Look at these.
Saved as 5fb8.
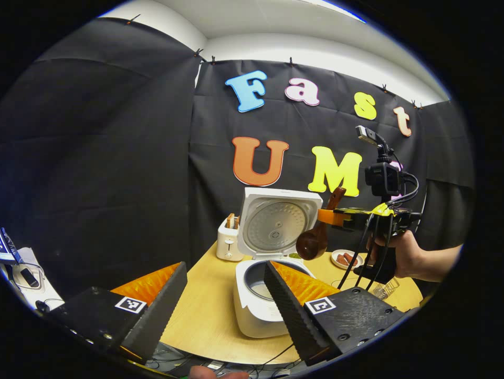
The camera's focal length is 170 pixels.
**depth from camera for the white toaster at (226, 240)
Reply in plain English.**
0.693 metres, roughly.

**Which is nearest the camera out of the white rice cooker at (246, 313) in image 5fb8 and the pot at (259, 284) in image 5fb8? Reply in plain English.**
The white rice cooker is nearer.

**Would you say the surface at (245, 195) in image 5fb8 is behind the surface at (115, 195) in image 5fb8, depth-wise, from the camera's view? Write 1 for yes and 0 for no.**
0

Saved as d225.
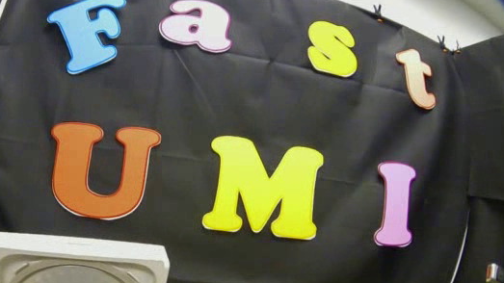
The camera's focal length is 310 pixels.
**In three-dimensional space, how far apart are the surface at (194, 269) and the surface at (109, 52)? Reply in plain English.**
~0.827 metres

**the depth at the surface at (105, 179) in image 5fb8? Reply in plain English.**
Approximately 0.505 metres.

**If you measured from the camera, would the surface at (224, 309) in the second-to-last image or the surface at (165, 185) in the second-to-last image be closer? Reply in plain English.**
The surface at (224, 309) in the second-to-last image, I think.

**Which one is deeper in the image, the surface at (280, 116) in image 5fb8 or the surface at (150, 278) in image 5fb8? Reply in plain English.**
The more distant is the surface at (280, 116) in image 5fb8.

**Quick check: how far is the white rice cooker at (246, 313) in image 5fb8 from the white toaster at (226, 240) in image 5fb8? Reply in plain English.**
0.442 metres

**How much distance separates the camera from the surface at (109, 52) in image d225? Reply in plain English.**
That's 0.901 metres.

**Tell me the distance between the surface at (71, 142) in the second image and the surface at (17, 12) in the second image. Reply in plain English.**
The distance is about 0.653 metres.

